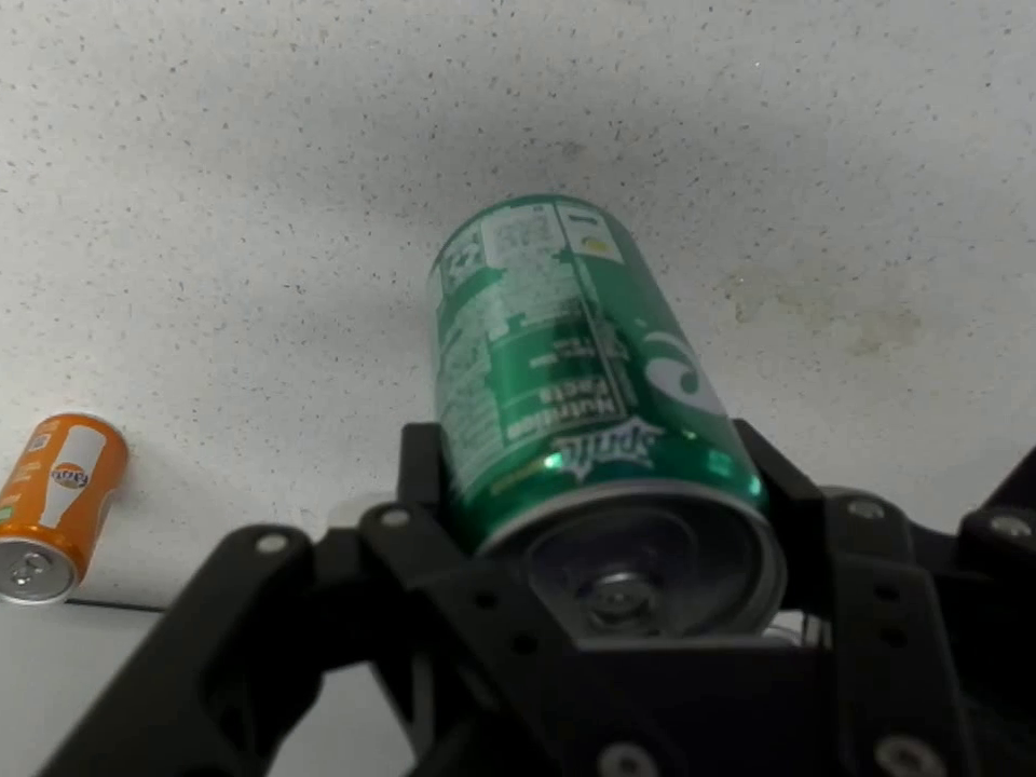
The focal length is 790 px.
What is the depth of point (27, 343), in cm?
44.4
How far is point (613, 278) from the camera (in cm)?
16.3
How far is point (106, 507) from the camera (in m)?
0.454
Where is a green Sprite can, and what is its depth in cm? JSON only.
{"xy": [609, 494], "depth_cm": 12.3}
